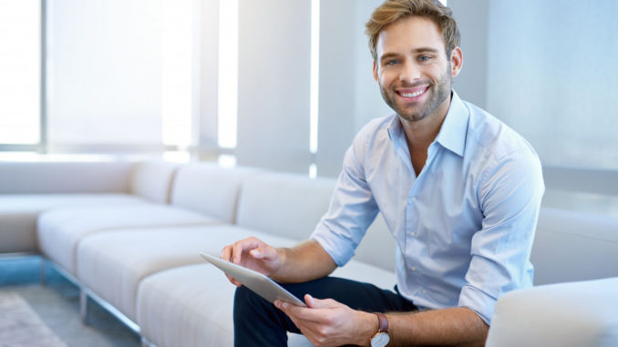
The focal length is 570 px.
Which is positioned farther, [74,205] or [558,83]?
[74,205]

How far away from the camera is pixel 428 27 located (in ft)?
4.44

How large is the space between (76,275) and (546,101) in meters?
2.21

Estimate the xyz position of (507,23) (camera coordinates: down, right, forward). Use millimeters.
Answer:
(-512, 675, 1941)

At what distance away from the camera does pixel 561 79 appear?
5.78 ft

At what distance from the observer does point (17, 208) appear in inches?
133

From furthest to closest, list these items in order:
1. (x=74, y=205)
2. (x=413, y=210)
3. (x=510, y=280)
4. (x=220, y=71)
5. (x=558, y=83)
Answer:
(x=220, y=71) → (x=74, y=205) → (x=558, y=83) → (x=413, y=210) → (x=510, y=280)

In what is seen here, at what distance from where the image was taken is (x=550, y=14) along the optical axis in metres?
1.80

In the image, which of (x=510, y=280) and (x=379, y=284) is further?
(x=379, y=284)

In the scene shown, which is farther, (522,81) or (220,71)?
(220,71)

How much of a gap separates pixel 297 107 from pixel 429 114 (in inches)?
83.6

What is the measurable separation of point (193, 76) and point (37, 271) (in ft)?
7.05

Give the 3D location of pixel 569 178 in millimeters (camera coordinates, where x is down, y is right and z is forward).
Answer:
(17, 804, 1763)

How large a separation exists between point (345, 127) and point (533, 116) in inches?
49.0

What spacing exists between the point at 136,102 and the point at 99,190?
1.24m

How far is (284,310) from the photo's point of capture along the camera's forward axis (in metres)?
1.14

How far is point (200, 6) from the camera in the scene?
4891mm

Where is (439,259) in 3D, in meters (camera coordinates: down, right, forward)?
(0.21, 0.32, 1.38)

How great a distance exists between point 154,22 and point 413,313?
4.69m

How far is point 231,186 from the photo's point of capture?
308 centimetres

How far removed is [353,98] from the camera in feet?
9.51

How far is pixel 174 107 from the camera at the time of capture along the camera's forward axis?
5227mm

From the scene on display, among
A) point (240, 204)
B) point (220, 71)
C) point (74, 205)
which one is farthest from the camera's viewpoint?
point (220, 71)
